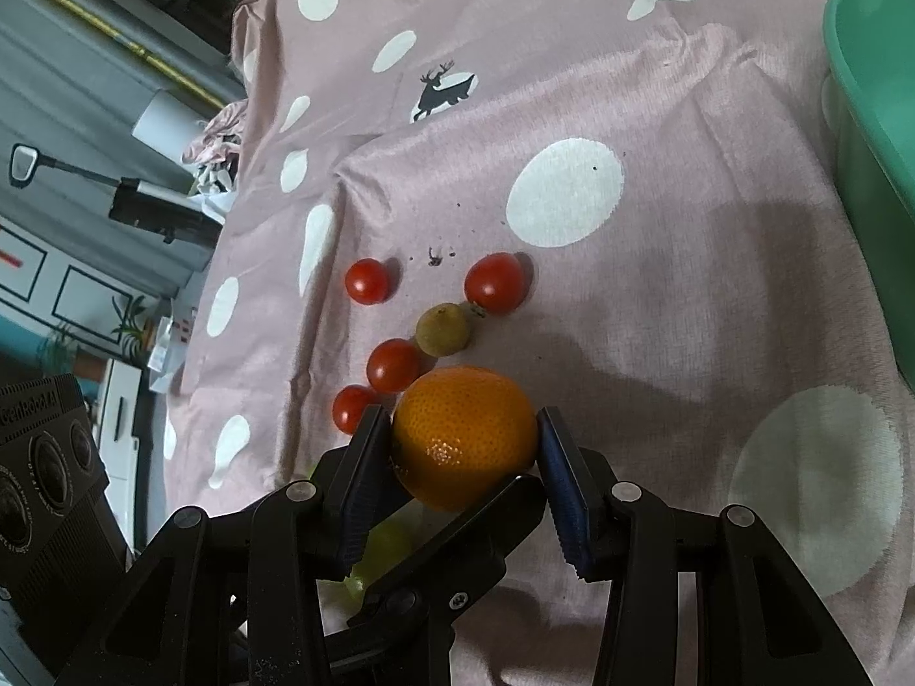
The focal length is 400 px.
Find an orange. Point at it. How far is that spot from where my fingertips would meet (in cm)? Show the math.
Where the fingertips would meet: at (467, 423), depth ≈ 12.9 cm
Orange: at (463, 423), depth ≈ 9.9 cm
Ahead = object depth - fingertip depth = 9.9 - 12.9 = -3.0 cm
Right of the fingertips ≈ -0.1 cm
Down from the fingertips ≈ -0.9 cm
Distance = √(ahead² + right² + down²) = √((-3.0)² + (-0.1)² + (-0.9)²) = 3.1 cm
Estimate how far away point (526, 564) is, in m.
0.138
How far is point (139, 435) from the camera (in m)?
1.412
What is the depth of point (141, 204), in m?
0.949
